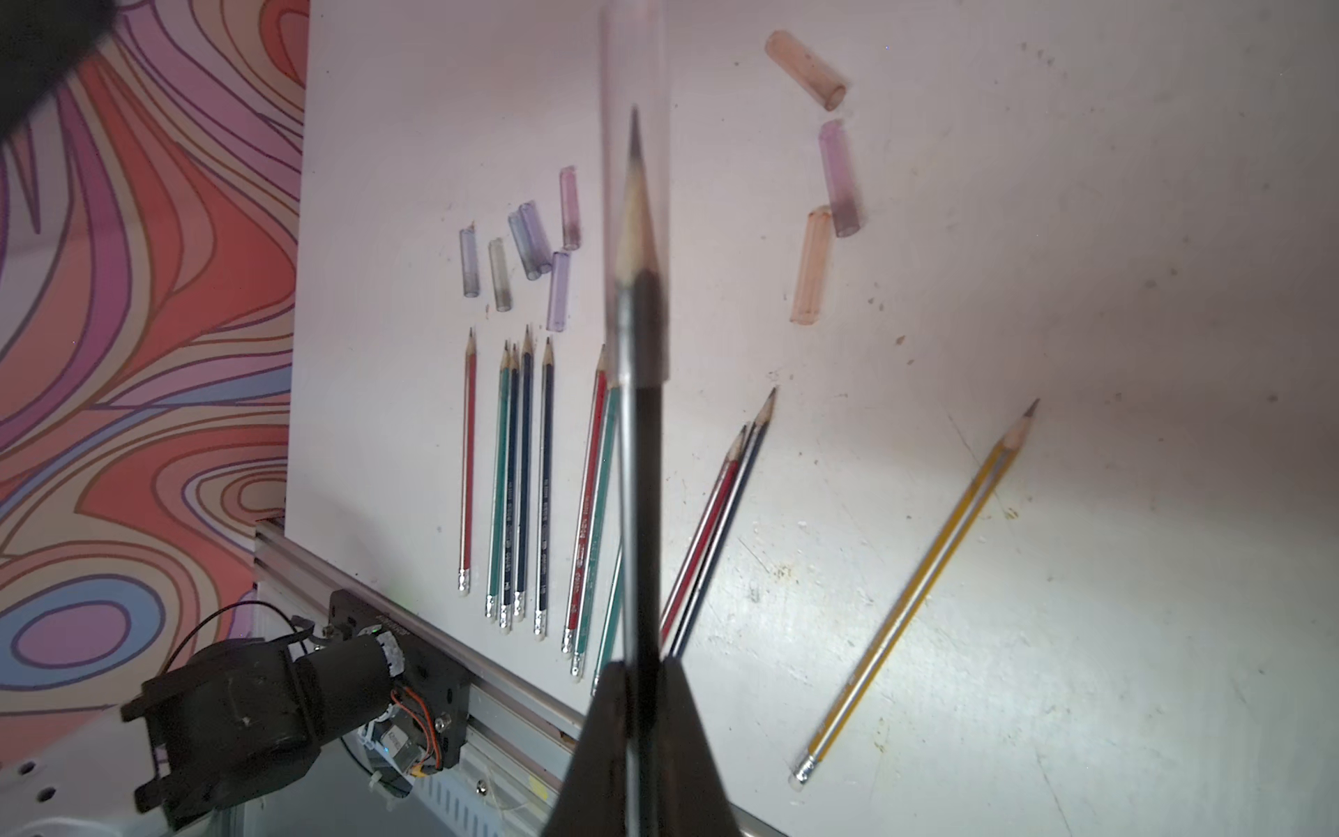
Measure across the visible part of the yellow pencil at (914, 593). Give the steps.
Physical span ~ 18.9 cm
Opposite edges: (795, 781), (1038, 399)
Span in the image = sqrt((1038 - 795)**2 + (781 - 399)**2) = 453 px
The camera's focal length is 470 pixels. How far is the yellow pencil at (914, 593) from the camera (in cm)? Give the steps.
Depth = focal length * physical span / span in the image = 470 * 18.9 / 453 = 19.6 cm
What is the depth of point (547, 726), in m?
0.31
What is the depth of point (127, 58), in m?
0.45
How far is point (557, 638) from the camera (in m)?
0.30
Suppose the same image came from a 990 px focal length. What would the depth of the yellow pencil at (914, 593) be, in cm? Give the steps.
Depth = focal length * physical span / span in the image = 990 * 18.9 / 453 = 41.3 cm
